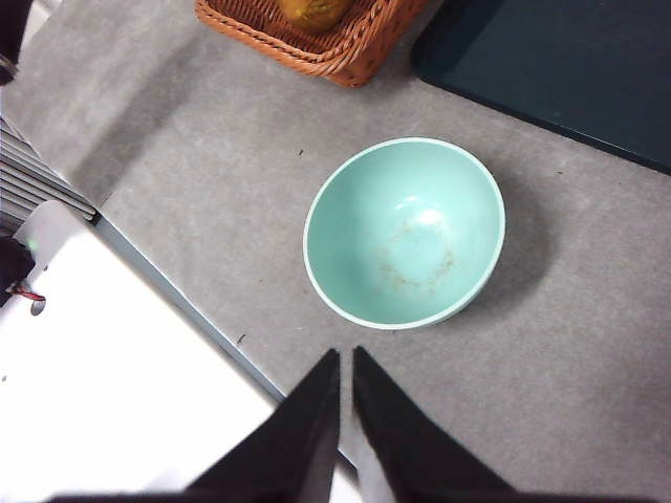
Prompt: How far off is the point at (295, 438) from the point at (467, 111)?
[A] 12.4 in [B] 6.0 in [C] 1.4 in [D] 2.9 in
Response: A

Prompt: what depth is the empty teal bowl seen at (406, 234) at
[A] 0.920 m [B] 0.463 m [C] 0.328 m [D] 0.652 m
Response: C

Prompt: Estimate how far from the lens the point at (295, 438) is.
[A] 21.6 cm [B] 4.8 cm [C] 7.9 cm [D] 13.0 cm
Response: C

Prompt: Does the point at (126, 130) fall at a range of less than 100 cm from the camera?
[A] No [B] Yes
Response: B

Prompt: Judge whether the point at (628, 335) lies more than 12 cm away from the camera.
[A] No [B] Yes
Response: B

